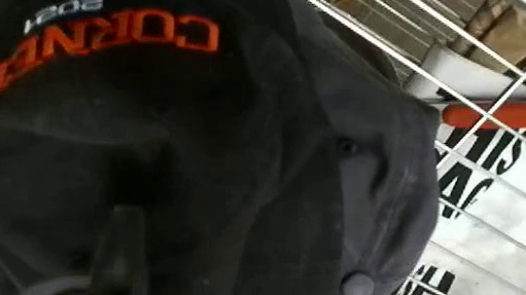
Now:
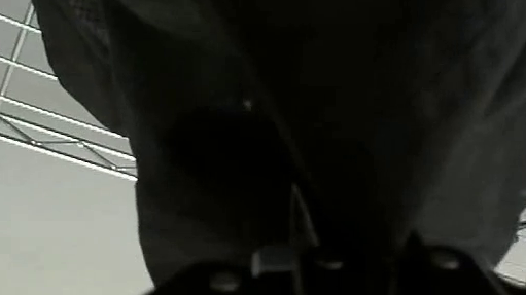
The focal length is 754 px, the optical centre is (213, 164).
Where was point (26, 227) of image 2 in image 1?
out of view
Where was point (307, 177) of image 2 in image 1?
moved
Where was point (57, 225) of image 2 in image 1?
out of view
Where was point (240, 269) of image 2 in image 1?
on the gripper
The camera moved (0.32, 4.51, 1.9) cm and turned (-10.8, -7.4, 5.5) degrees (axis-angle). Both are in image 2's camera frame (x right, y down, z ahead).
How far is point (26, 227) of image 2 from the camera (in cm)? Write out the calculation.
Same point in image 1: out of view, so can't triangulate
Estimated depth ~ 86.1 cm
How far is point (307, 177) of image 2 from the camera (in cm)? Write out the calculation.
Same point in image 1: it moved, so can't triangulate
Estimated depth ~ 13.6 cm
